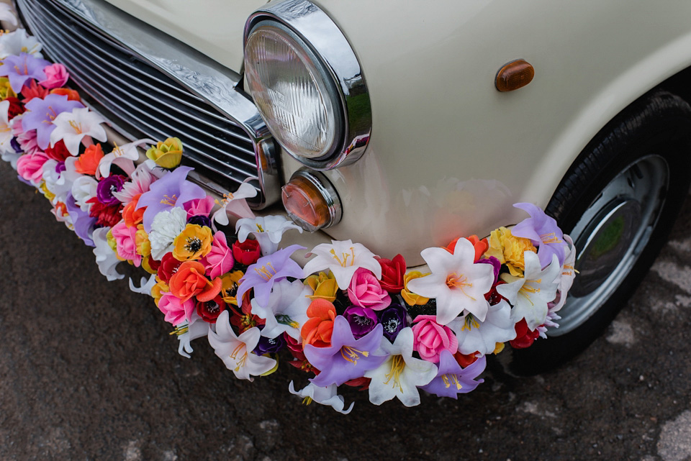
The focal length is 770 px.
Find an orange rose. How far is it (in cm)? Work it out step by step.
Location: (193, 283)
Opposite edges: (170, 277), (220, 290)
Apparent size = √((220 − 170)² + (290 − 277)²) = 52 px
Actual size ≈ 6.2 cm
Depth = focal length × actual size ÷ apparent size = 770 × 6.2 ÷ 52 = 91.8 cm
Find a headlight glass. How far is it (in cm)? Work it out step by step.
Location: (292, 91)
Opposite edges: (258, 24), (325, 156)
Apparent size = √((325 − 258)² + (156 − 24)²) = 148 px
Actual size ≈ 16.0 cm
Depth = focal length × actual size ÷ apparent size = 770 × 16.0 ÷ 148 = 83.2 cm
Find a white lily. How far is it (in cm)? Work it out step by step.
Location: (455, 282)
Opposite edges: (428, 248), (484, 321)
Apparent size = √((484 − 428)² + (321 − 248)²) = 92 px
Actual size ≈ 10.3 cm
Depth = focal length × actual size ÷ apparent size = 770 × 10.3 ÷ 92 = 86.2 cm
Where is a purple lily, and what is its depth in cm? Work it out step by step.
Location: (345, 354)
Opposite edges: (309, 380), (383, 336)
Apparent size = √((383 − 309)² + (380 − 336)²) = 86 px
Actual size ≈ 9.7 cm
Depth = focal length × actual size ÷ apparent size = 770 × 9.7 ÷ 86 = 86.8 cm
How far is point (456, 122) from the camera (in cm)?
82.7
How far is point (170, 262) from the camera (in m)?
0.963
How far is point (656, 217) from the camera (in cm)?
129.2
